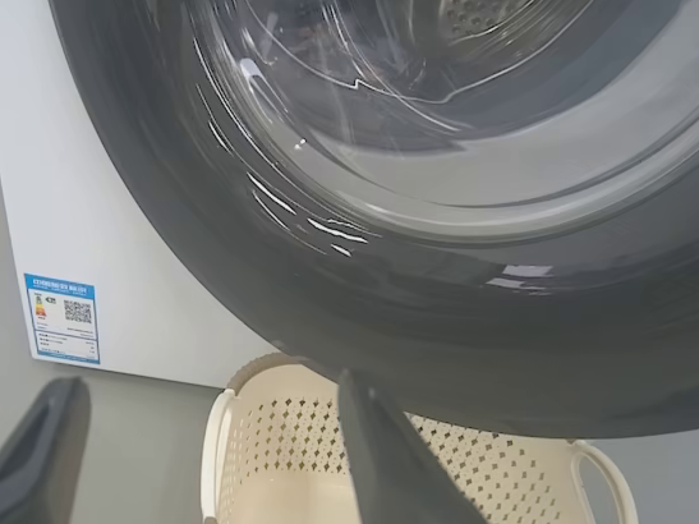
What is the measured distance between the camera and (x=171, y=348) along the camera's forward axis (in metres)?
0.566

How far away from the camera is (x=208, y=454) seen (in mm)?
390

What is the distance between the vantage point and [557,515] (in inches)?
19.72

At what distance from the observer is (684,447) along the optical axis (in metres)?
0.705

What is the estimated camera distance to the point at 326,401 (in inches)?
20.72

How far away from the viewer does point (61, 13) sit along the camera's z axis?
1.174ft

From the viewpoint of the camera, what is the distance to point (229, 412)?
1.482 ft

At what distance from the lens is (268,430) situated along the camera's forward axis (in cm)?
52.9

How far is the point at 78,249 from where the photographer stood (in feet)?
1.622
